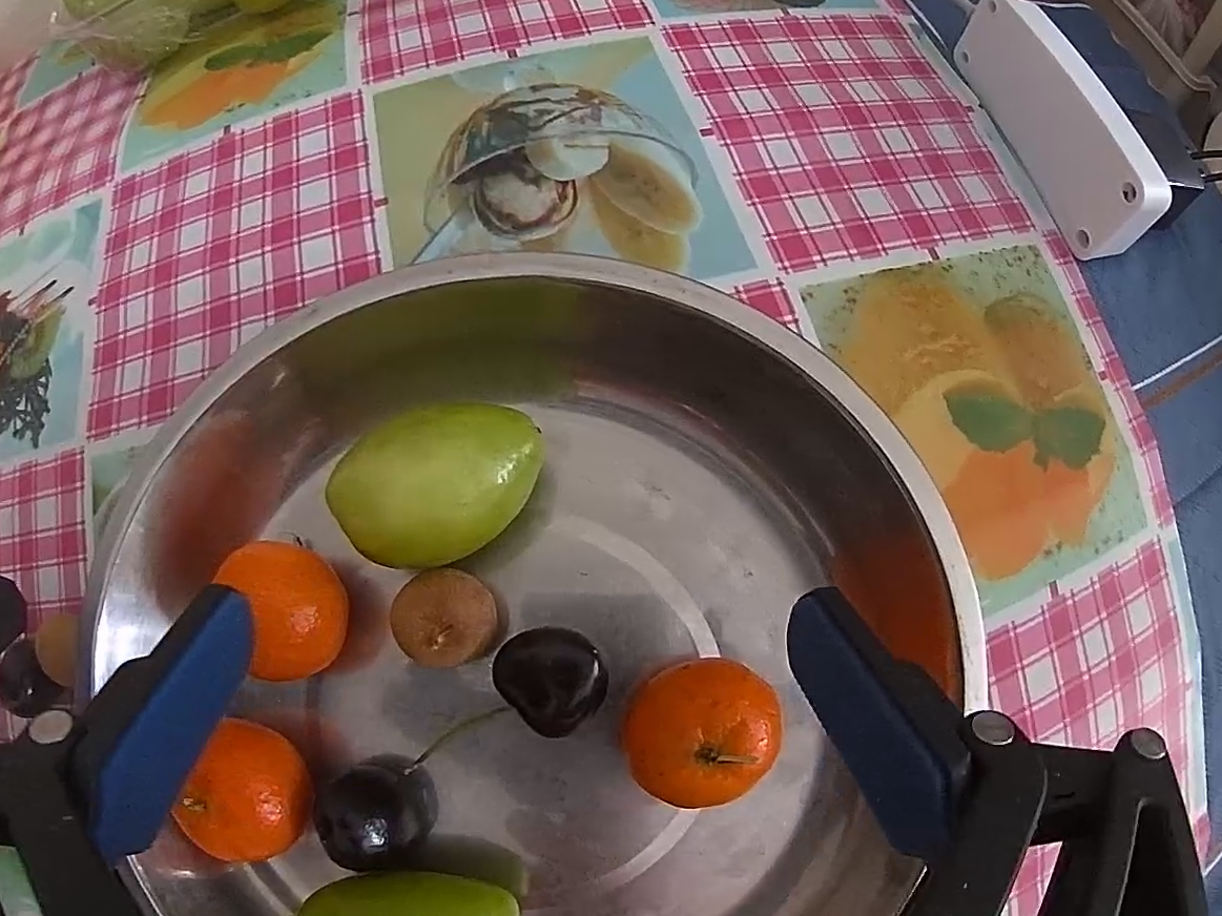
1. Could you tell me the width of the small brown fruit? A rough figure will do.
0.03 meters
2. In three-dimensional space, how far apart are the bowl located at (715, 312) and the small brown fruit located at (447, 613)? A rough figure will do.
0.10 meters
